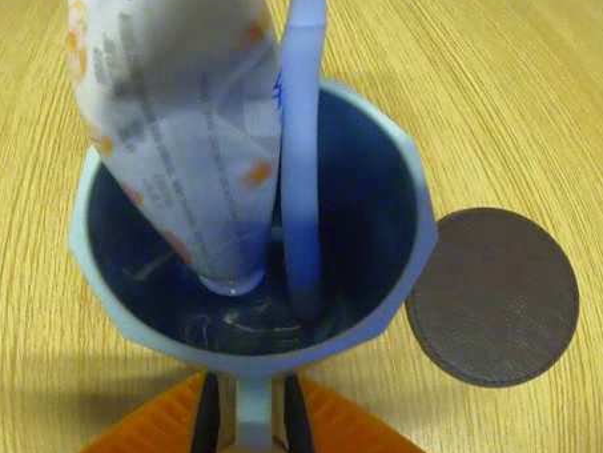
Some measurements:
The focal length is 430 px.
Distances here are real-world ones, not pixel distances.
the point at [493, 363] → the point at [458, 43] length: 9.4 inches
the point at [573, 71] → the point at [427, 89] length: 6.2 inches
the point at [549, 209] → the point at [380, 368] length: 5.5 inches
